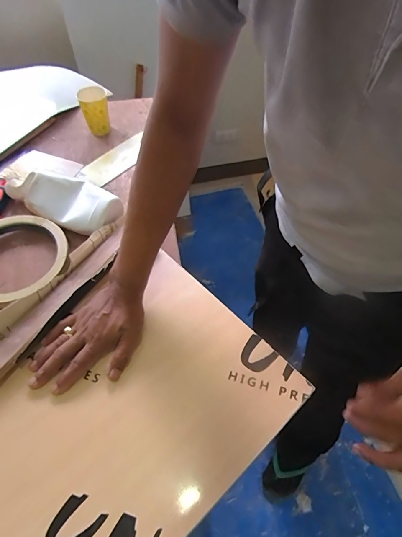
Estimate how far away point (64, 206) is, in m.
0.633
